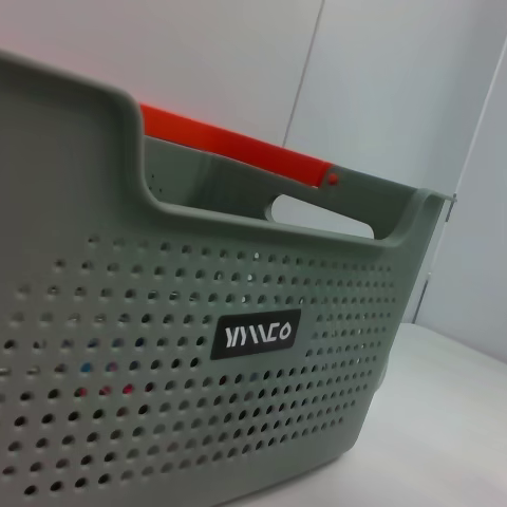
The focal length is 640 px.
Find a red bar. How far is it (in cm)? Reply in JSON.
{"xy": [237, 148], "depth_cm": 56.1}
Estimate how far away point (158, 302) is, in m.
0.262
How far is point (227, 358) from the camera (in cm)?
30.1
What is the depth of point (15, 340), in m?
0.224
